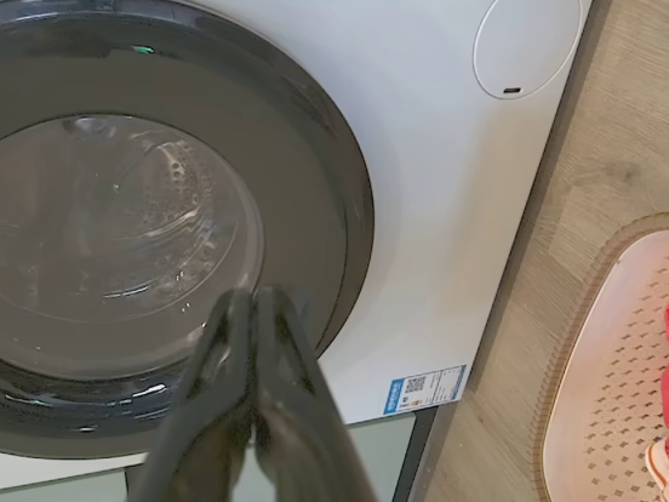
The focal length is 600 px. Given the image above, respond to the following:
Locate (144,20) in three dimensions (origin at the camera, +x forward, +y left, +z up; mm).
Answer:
(388, 130, 159)

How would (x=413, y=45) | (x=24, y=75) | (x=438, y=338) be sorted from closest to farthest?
(x=24, y=75) → (x=413, y=45) → (x=438, y=338)

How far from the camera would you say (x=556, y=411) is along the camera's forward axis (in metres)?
0.522

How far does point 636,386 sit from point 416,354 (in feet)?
0.920

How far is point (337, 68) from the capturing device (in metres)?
0.505

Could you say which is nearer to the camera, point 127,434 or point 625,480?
point 625,480

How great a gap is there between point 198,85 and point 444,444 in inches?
28.72

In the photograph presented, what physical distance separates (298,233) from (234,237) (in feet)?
0.213

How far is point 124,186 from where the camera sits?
0.514 meters

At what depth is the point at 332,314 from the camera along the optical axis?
624mm

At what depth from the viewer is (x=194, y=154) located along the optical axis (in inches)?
20.08

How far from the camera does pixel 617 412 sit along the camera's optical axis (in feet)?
1.742

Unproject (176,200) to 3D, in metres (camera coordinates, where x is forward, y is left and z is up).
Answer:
(0.542, 0.148, 0.046)

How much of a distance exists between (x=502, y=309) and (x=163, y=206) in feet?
1.506

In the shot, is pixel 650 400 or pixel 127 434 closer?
pixel 650 400

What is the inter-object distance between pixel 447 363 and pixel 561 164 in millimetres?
284

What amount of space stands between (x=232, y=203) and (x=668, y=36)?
1.329 ft

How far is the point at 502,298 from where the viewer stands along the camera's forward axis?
789 mm

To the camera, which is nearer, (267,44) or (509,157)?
(267,44)

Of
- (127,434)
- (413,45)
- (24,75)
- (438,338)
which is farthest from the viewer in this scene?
(438,338)

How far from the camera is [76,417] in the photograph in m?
0.599

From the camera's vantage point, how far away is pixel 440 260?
0.680 m

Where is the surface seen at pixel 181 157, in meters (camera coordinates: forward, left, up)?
(0.511, 0.136, 0.082)
